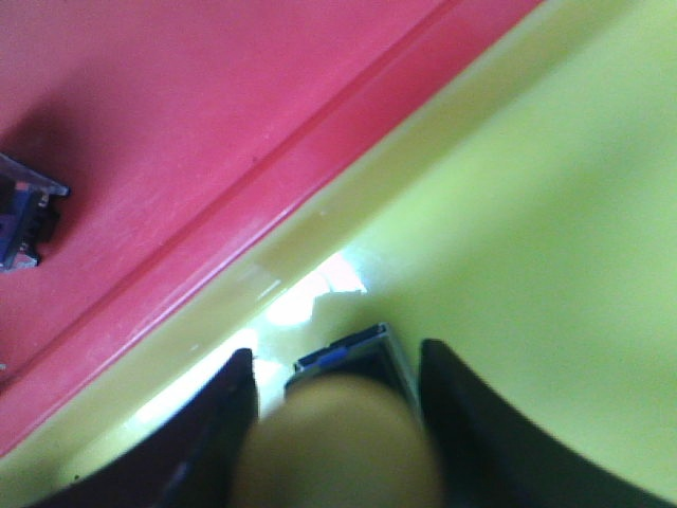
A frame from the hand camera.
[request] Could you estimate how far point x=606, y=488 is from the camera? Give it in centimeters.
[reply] 6.3 cm
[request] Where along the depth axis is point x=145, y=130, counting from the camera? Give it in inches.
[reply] 6.9 in
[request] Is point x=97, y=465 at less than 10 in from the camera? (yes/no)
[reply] Yes
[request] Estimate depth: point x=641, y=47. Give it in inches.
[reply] 6.0 in
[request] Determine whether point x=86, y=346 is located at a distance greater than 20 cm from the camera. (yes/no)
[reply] No
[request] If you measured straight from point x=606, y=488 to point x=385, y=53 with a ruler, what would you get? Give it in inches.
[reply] 5.2 in
